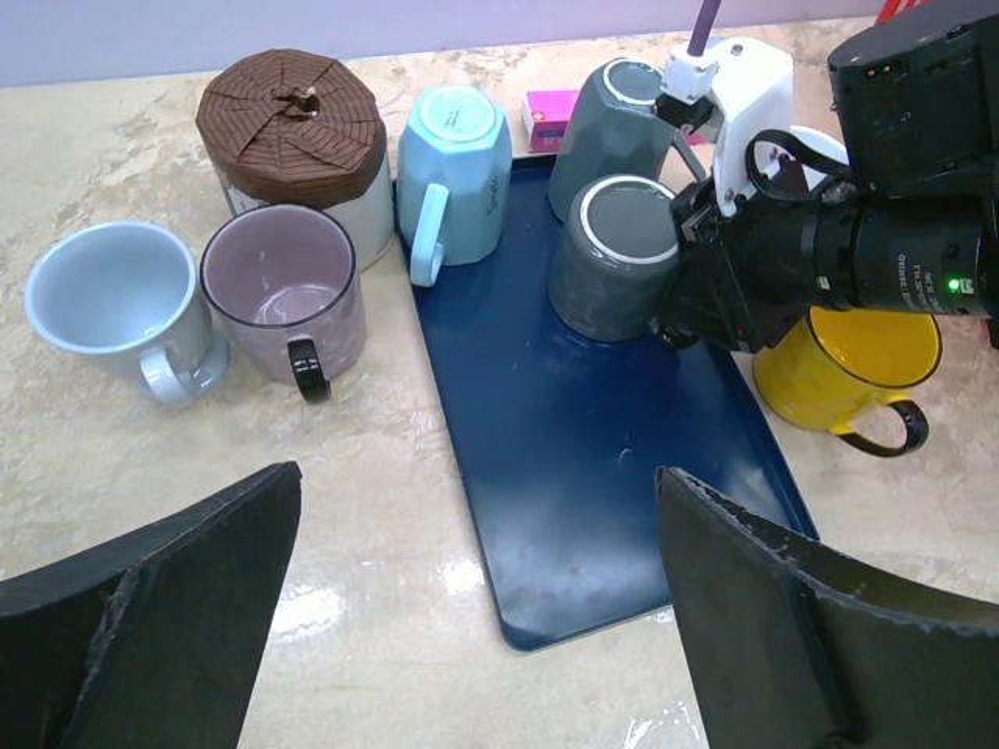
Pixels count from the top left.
If every pixel's x is replaced by image width minus x, does the dark grey mug @ column 615, row 258 then sit to the left or right of the light blue mug @ column 456, row 149?
Left.

If I exchange the positions of the light blue mug @ column 456, row 149 and the dark grey mug @ column 615, row 258, which way does the dark grey mug @ column 615, row 258 travel in this photo, left or right?
Left.

